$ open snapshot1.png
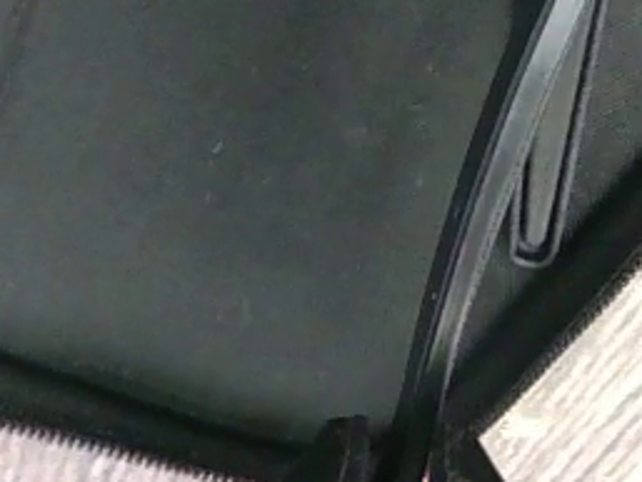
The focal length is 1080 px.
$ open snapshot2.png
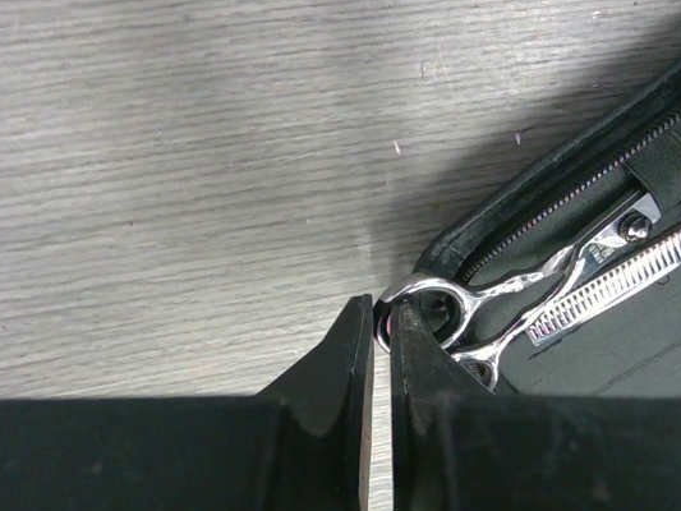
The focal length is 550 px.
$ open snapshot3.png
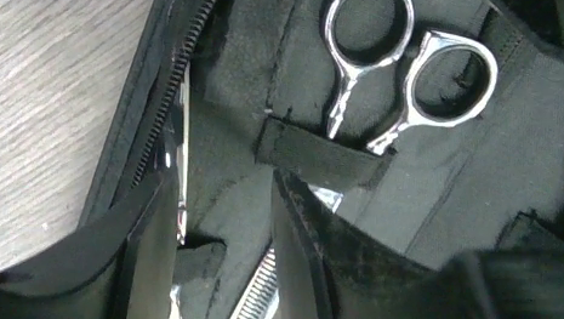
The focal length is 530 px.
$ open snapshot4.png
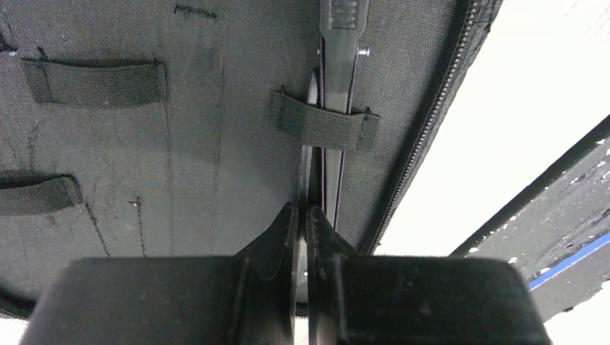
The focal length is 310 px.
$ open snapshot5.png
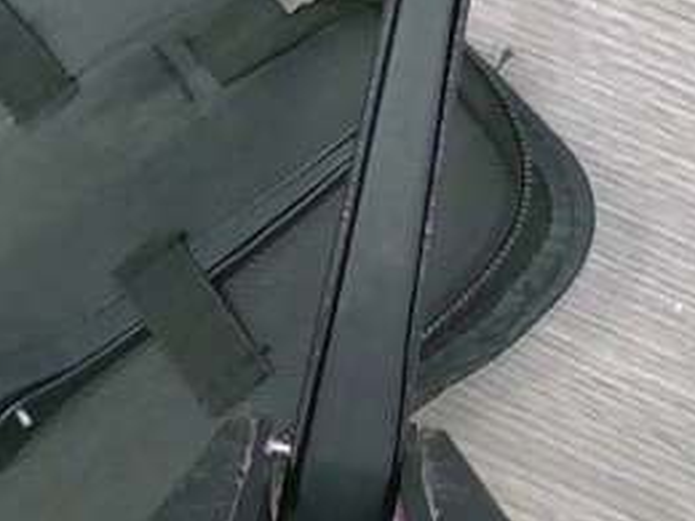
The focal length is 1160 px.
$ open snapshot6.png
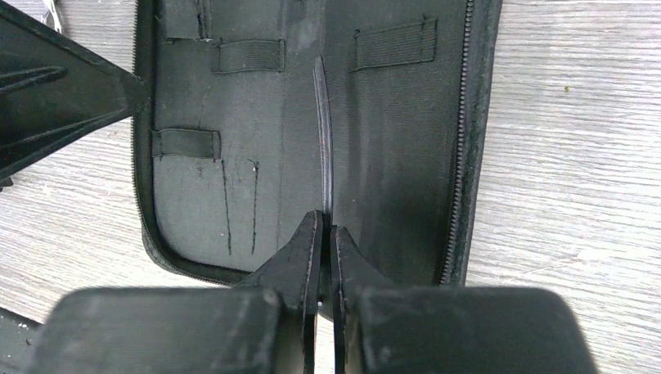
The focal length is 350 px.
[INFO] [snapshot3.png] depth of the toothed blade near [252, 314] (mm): 197
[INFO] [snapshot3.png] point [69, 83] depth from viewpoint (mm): 148
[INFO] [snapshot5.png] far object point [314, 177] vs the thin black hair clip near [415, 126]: point [314, 177]
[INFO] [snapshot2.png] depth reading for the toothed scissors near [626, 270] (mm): 162
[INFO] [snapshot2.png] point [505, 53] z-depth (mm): 138
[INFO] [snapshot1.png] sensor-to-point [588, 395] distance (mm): 177
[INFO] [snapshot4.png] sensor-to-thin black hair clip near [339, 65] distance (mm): 113
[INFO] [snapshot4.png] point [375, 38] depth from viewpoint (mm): 112
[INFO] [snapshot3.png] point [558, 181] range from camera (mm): 176
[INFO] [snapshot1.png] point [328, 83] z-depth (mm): 142
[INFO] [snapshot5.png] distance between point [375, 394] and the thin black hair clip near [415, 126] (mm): 31
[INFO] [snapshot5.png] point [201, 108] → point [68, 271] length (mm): 48
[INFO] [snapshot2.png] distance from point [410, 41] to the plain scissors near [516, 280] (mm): 73
